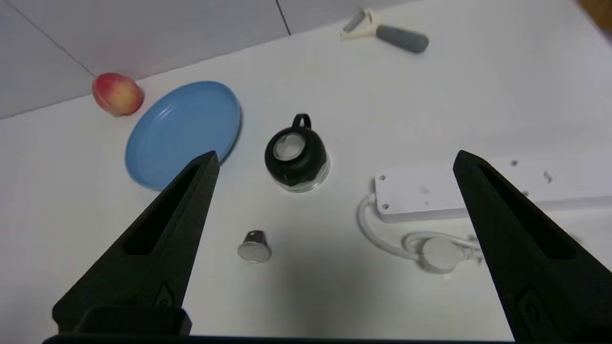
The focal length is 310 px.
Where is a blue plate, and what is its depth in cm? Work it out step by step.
Pixel: (184, 131)
Endpoints: (124, 158), (240, 107)
Apparent span = √((240 - 124)² + (158 - 107)²) = 127 px
Actual span ≈ 20.3 cm
Depth = focal length · actual span / apparent span = 310 · 20.3 / 127 = 49.6 cm
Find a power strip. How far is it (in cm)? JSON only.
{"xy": [430, 193], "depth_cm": 30.5}
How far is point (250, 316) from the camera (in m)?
0.334
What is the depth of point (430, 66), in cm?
42.8
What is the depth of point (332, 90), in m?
0.459
